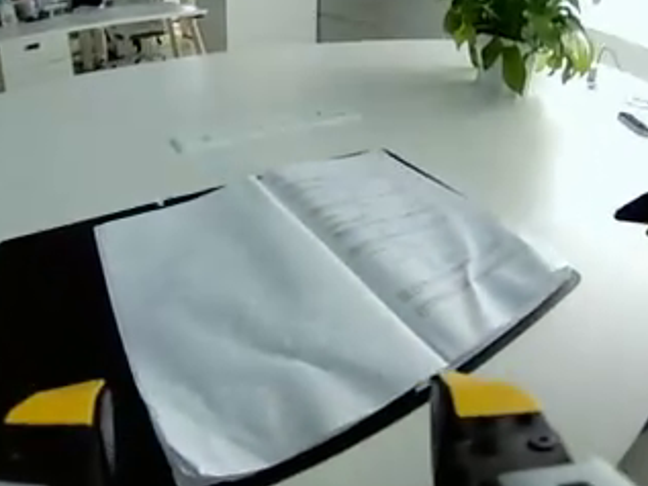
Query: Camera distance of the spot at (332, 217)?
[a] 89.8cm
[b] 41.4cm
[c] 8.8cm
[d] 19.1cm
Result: b
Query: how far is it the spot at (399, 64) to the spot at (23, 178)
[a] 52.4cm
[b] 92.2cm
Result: b
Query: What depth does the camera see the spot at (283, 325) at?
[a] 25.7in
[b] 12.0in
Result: b
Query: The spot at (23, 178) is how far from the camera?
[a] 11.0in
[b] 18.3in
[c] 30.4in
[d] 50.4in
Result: b
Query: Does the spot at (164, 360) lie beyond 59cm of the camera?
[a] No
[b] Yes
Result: a
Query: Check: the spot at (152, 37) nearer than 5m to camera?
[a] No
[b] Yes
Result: b
